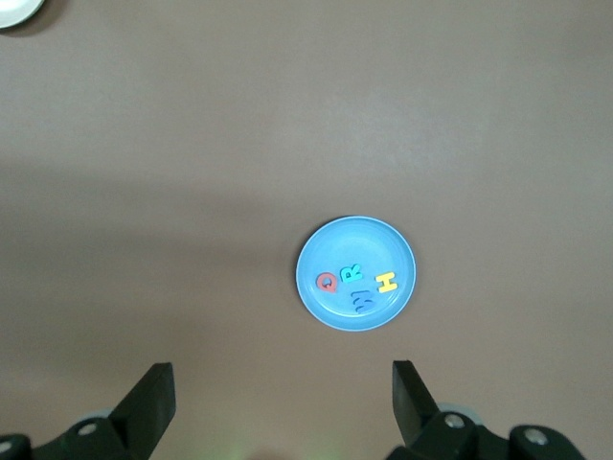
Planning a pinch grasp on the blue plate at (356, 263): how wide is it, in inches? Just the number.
7.7

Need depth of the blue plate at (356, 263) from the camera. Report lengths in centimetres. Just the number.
62.7

